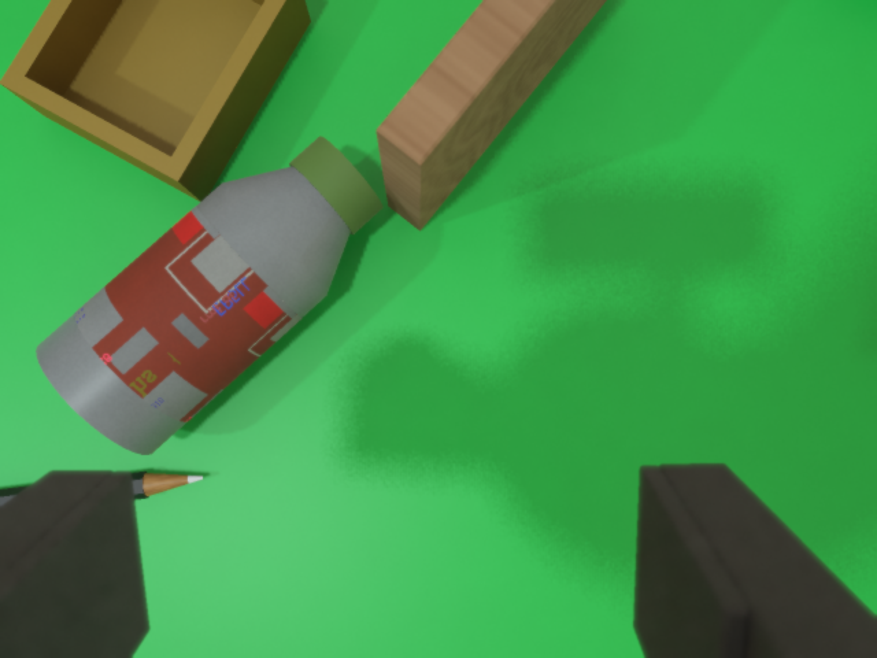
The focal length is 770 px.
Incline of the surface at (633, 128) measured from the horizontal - 0 degrees
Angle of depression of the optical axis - 85 degrees
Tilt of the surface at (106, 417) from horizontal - 28 degrees
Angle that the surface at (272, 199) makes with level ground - 30 degrees
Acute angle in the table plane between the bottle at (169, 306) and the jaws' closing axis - 42 degrees
